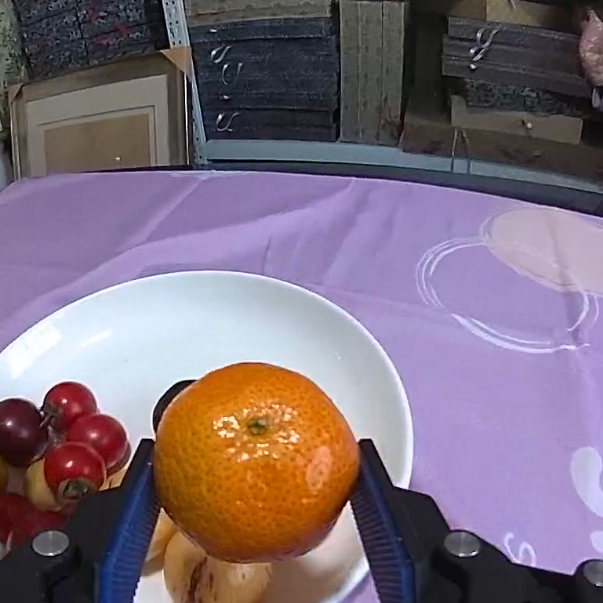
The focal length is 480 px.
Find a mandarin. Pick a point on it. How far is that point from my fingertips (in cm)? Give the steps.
Where the fingertips would meet: at (259, 465), depth ≈ 12.9 cm
Mandarin: at (255, 462), depth ≈ 9.8 cm
Ahead = object depth - fingertip depth = 9.8 - 12.9 = -3.1 cm
Right of the fingertips ≈ -0.1 cm
Down from the fingertips ≈ -1.0 cm
Distance = √(ahead² + right² + down²) = √((-3.1)² + (-0.1)² + (-1.0)²) = 3.3 cm
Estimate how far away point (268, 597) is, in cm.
18.3
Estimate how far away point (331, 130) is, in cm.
121.6
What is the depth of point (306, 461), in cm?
9.9
